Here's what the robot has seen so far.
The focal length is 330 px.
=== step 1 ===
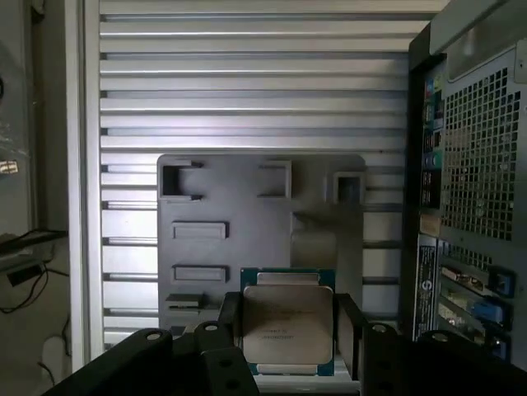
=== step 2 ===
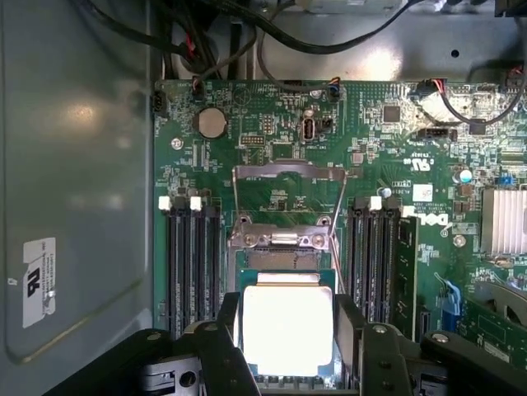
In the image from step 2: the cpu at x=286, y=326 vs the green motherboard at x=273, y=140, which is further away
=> the green motherboard
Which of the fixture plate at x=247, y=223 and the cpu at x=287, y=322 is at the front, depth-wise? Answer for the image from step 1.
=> the cpu
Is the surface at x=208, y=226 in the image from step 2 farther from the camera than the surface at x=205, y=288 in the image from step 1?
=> nope
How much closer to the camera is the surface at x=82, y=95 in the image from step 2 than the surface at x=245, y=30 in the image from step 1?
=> 19.5 cm
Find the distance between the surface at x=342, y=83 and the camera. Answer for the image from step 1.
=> 33.5 cm
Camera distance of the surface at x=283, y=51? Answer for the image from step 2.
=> 23.3 cm
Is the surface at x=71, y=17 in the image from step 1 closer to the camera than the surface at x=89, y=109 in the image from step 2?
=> nope
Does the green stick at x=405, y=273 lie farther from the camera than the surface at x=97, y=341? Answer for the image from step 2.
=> yep
